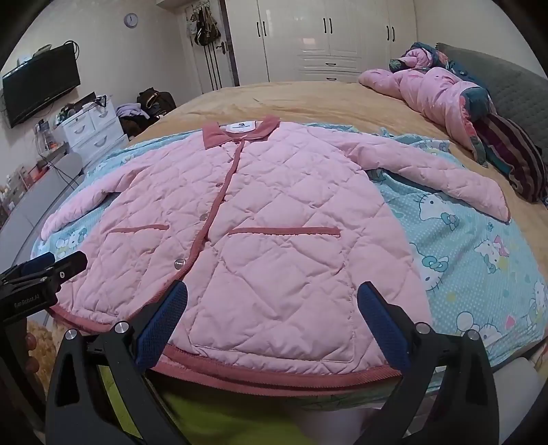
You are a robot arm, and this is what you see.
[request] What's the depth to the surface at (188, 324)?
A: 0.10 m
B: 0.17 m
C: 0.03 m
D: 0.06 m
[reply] B
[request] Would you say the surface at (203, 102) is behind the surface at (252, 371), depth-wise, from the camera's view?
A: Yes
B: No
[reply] A
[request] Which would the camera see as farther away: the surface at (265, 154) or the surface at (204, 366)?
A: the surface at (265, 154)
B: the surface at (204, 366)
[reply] A
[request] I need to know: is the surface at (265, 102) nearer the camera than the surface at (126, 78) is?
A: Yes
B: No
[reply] A
